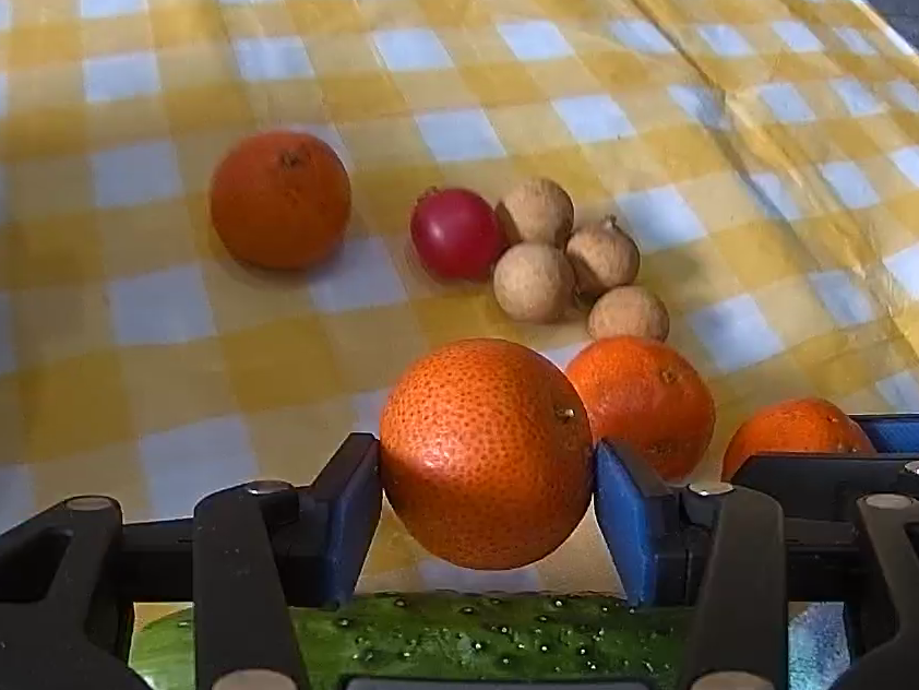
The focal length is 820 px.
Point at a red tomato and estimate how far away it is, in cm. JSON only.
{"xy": [458, 238], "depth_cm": 26.0}
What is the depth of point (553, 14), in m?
0.395
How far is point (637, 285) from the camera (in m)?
0.293
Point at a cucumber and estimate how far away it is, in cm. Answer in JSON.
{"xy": [428, 632], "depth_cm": 16.1}
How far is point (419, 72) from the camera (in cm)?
33.9
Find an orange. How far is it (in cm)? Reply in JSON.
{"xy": [489, 445], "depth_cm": 14.1}
